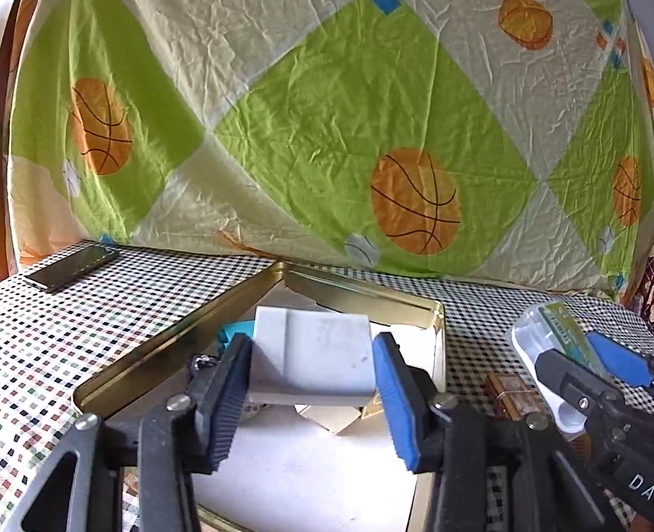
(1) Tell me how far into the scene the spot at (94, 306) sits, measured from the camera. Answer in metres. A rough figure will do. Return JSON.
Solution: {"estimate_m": 0.29}
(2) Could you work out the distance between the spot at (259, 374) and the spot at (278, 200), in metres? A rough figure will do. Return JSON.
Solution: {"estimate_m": 0.38}
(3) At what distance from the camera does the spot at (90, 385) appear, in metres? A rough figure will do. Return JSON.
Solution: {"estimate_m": 0.14}
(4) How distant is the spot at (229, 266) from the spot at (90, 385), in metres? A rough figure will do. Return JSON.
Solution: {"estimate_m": 0.34}
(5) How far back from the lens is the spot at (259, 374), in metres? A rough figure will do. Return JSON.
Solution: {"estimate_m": 0.11}
